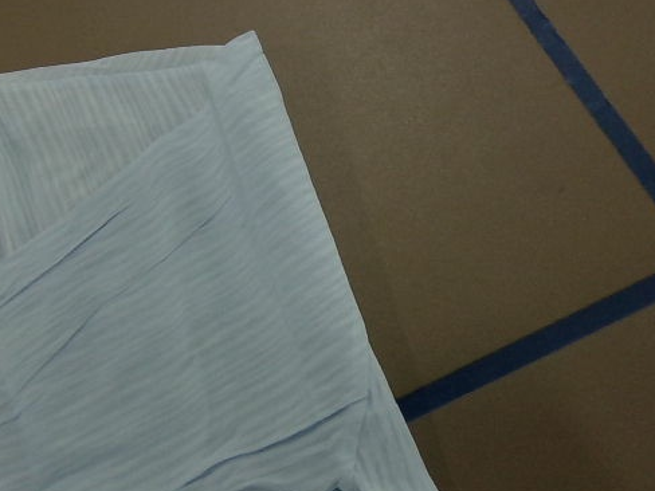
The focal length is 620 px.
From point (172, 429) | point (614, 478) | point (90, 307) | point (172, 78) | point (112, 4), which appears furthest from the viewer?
point (112, 4)

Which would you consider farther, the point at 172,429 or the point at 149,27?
the point at 149,27

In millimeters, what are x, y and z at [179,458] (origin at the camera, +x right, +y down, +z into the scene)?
(-61, 87, 256)

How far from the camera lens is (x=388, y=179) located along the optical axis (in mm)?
280

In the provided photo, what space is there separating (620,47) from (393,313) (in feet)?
0.515

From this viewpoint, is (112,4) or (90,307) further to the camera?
(112,4)

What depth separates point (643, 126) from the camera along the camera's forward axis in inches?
10.54

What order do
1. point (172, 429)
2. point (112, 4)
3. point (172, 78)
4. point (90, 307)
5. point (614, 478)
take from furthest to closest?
point (112, 4) → point (172, 78) → point (90, 307) → point (172, 429) → point (614, 478)

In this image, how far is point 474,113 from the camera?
0.282 meters

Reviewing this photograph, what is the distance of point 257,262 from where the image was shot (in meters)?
0.271

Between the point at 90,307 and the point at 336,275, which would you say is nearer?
the point at 336,275

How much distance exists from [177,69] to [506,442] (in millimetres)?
232

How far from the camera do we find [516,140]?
27.5 centimetres

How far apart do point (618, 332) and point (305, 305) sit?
123 mm

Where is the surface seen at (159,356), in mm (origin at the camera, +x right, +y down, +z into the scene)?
(-74, 48, 271)

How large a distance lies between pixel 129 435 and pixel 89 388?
0.029 metres

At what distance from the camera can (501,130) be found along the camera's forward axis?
0.911 feet

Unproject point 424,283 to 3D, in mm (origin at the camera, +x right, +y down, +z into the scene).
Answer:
(41, 16, 264)

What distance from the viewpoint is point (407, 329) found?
26.0 centimetres

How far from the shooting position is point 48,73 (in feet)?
1.078

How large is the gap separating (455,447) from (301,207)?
0.114 m

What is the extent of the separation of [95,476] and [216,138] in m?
0.159

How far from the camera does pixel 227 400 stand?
25.8 centimetres
